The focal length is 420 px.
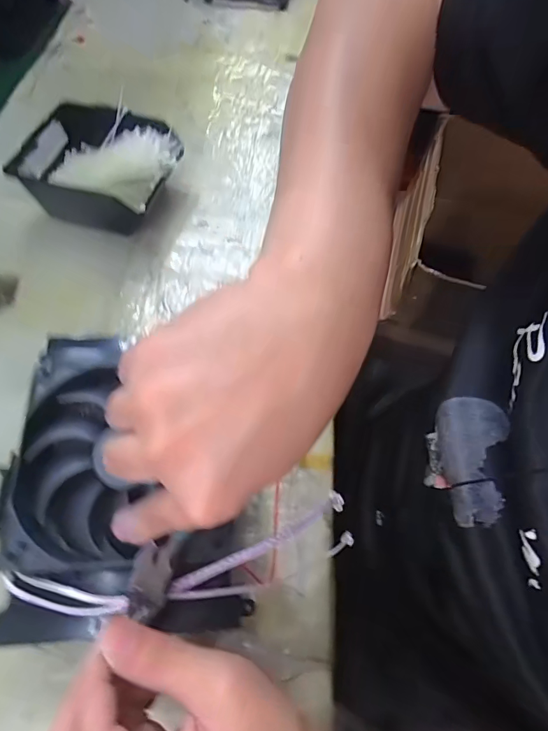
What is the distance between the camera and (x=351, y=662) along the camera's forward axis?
0.407m

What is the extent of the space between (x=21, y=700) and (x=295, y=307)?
29.7cm

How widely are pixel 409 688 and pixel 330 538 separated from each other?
22.4 centimetres

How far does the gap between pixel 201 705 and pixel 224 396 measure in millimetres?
142

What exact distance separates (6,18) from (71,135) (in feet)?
1.318

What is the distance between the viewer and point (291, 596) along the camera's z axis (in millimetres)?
286

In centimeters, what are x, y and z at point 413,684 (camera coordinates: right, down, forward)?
(13.4, 30.8, 40.3)

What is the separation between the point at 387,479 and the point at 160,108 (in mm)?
547

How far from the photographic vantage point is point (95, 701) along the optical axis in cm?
17.3

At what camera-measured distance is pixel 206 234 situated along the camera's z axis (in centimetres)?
44.6

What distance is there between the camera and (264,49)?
61.9cm

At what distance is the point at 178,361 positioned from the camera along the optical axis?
0.158m

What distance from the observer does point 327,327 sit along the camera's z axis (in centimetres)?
16.5

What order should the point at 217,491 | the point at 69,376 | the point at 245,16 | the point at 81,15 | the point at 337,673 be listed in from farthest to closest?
the point at 245,16
the point at 81,15
the point at 337,673
the point at 69,376
the point at 217,491

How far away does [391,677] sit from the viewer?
40.4cm

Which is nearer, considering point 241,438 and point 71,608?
point 241,438

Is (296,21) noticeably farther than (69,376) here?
Yes

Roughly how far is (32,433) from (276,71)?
23.20 inches

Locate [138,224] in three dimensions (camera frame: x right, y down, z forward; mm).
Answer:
(-139, -145, 433)

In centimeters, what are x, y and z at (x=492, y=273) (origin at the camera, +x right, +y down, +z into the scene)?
(51.3, -21.5, 99.9)

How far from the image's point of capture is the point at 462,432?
0.278 metres

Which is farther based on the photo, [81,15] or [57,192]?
[81,15]

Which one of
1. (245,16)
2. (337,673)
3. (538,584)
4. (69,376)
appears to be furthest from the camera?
(245,16)
